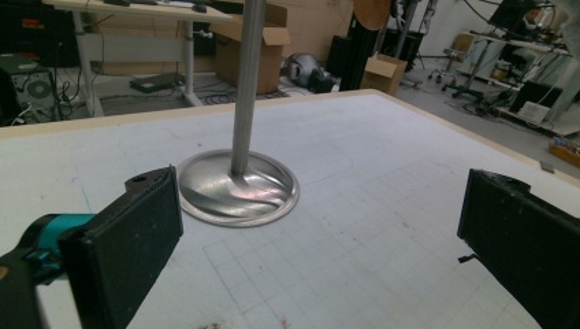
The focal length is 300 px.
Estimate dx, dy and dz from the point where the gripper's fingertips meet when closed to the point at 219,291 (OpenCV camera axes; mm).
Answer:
(-65, 93, 117)

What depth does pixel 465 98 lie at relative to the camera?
3565mm

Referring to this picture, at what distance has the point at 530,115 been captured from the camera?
2909mm

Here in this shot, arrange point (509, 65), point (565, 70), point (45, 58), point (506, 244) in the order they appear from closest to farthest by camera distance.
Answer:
point (506, 244), point (45, 58), point (565, 70), point (509, 65)

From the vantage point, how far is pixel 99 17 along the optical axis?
1819mm

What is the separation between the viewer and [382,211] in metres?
0.35

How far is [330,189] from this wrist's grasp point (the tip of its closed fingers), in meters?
0.27

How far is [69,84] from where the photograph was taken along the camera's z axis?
1870 millimetres

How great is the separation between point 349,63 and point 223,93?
3.436 feet

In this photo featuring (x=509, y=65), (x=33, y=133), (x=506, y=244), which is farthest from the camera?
(x=509, y=65)

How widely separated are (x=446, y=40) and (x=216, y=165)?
4.51 meters

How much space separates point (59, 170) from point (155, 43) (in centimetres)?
176.1

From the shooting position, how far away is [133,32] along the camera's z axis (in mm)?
1965

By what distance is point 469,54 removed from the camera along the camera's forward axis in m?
3.66

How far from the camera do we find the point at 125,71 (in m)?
2.26

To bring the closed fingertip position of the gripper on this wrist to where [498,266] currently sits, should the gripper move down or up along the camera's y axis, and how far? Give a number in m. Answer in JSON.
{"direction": "down", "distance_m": 0.020}

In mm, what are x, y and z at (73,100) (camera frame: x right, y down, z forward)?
(-1261, -365, 1717)

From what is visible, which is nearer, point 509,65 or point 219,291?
point 219,291

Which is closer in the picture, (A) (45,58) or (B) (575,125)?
(A) (45,58)

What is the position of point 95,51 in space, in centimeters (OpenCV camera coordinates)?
(-108.5, -62.6, 164.4)

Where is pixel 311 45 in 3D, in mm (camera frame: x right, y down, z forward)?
(238, -1248, 3148)

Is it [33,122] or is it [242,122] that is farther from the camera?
[33,122]

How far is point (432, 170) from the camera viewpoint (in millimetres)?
467

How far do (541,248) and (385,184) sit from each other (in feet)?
1.15

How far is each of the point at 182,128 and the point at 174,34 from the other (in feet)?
6.41

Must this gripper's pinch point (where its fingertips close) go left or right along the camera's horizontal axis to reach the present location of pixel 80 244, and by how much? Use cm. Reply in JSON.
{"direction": "left", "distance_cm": 4.8}

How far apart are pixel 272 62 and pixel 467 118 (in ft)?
6.60
